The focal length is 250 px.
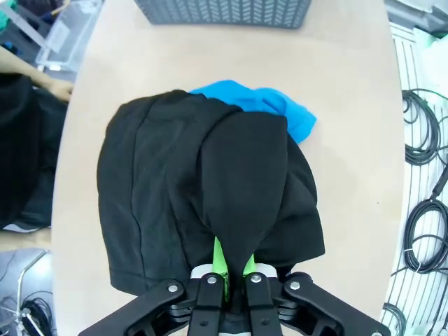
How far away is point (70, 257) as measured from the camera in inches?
14.59

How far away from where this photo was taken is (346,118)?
1.175ft

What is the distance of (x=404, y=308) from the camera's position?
17.17 inches

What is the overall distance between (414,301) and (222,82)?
65.9 centimetres

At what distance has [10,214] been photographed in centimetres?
40.2

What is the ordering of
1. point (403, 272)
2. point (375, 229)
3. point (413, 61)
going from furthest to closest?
point (413, 61)
point (403, 272)
point (375, 229)

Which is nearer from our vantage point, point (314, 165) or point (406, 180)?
point (314, 165)

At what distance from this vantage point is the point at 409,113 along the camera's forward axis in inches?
18.89

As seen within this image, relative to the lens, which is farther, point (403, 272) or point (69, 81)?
point (69, 81)

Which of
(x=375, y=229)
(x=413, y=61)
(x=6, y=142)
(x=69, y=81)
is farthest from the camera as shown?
(x=69, y=81)

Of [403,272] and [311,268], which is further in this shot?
[403,272]

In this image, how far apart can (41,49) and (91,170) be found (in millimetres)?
1684

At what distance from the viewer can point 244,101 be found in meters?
0.315

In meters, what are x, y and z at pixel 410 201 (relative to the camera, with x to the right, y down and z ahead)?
(0.428, 0.074, 0.467)

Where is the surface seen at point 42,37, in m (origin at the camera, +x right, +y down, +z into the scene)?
(-1.302, -0.944, 1.308)

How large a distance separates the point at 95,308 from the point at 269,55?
0.522 meters

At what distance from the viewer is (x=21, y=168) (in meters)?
0.414

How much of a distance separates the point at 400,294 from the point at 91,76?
0.812 meters

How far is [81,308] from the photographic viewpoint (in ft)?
1.180

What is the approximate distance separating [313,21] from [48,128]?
0.582m

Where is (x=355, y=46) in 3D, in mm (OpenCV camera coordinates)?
(232, -215, 368)

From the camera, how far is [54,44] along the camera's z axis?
137.2 cm

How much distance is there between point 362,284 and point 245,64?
396 mm
